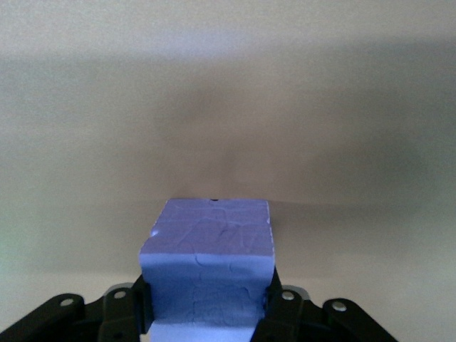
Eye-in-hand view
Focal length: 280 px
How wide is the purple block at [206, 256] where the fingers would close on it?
Around 2.2 inches.
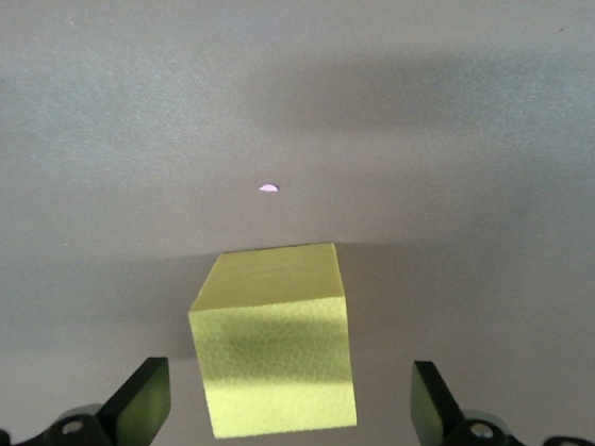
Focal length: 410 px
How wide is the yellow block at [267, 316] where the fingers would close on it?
Around 2.3 inches.
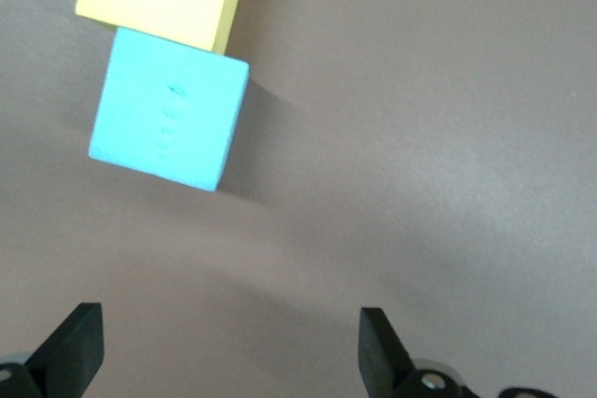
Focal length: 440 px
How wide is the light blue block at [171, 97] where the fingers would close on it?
Around 2.3 inches.
